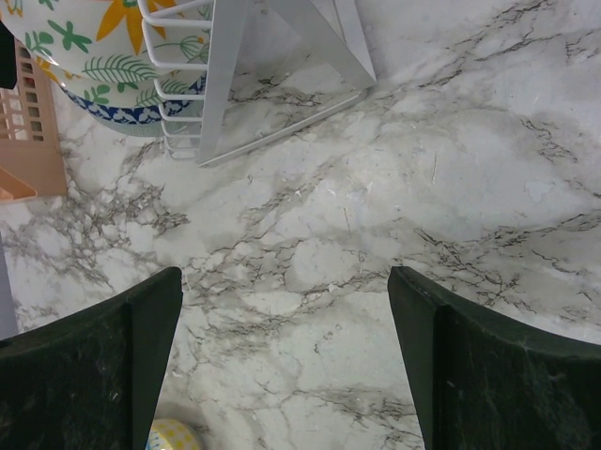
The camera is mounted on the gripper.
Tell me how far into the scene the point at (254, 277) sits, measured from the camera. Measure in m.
0.384
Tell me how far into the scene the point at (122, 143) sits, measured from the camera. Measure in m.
0.471
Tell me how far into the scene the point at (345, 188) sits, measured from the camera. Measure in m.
0.316
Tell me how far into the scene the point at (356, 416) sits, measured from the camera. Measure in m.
0.342
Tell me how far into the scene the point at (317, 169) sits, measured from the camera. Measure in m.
0.327
